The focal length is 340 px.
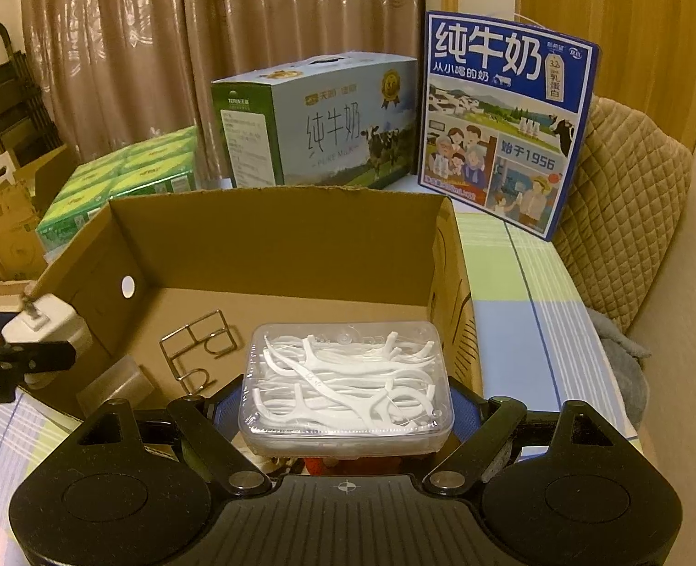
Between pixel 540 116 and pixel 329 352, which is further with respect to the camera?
pixel 540 116

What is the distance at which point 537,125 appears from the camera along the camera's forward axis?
0.340 m

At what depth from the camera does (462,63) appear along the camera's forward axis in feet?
1.172

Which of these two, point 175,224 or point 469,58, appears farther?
point 469,58

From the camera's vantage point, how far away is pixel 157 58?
102.7 centimetres

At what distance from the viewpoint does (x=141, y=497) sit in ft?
0.143

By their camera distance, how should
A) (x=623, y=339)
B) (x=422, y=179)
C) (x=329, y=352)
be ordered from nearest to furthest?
(x=329, y=352), (x=422, y=179), (x=623, y=339)

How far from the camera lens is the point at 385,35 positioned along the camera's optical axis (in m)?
1.047

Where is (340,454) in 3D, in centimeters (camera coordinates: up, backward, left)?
(-5.6, -10.2, 0.2)

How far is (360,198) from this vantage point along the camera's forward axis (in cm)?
26.1

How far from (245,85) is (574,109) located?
0.368 meters

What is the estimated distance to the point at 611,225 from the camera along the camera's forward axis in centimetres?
49.6

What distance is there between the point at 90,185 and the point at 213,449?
0.541 meters

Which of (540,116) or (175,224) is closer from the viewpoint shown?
(175,224)

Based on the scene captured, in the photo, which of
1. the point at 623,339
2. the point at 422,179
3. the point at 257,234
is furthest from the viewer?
the point at 623,339

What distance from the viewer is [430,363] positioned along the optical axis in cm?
12.0

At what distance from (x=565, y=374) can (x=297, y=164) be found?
352 mm

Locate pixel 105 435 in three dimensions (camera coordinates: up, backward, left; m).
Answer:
(-0.039, -0.066, 0.064)

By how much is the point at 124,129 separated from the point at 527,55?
1.626 meters

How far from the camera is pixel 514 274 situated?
1.230 ft

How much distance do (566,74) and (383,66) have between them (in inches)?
9.12

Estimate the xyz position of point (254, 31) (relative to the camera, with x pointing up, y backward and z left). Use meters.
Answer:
(0.965, -1.018, 0.354)

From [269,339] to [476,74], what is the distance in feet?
1.355
